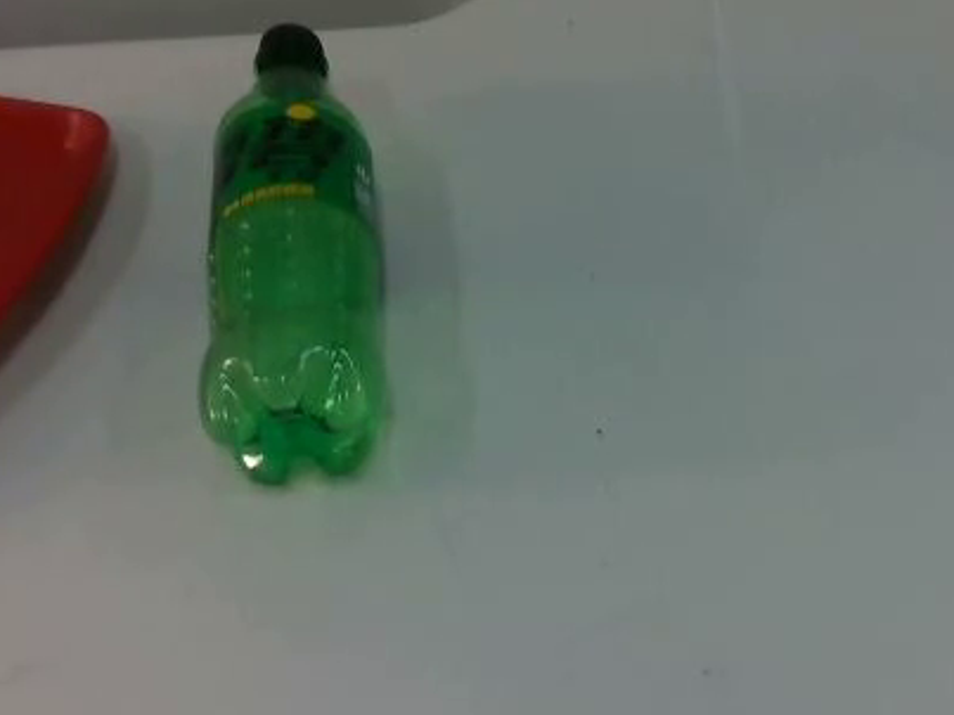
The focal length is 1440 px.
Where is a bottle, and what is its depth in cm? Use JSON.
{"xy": [292, 377], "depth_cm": 48.9}
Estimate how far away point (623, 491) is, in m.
0.509
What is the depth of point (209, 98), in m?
0.675
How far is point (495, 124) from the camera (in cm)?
65.5
